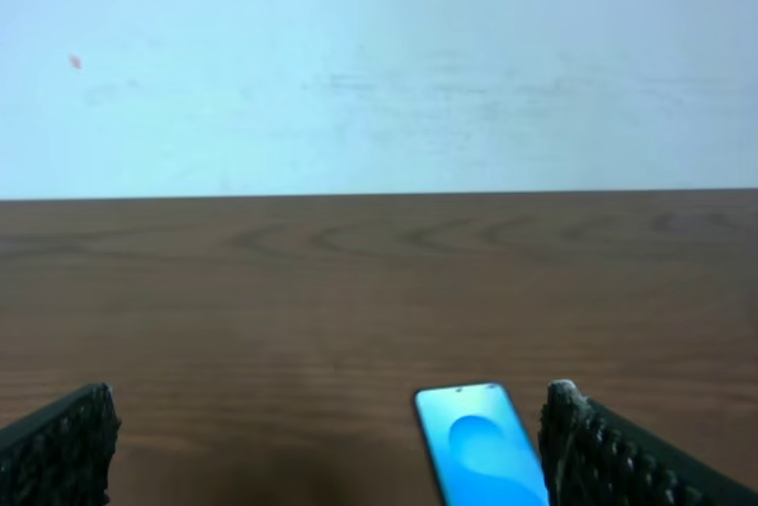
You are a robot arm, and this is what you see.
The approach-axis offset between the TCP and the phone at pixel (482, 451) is 15.5 centimeters.
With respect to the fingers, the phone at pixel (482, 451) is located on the right.
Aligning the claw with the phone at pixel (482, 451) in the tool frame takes 10.2 centimeters to the right and 19.4 centimeters down.
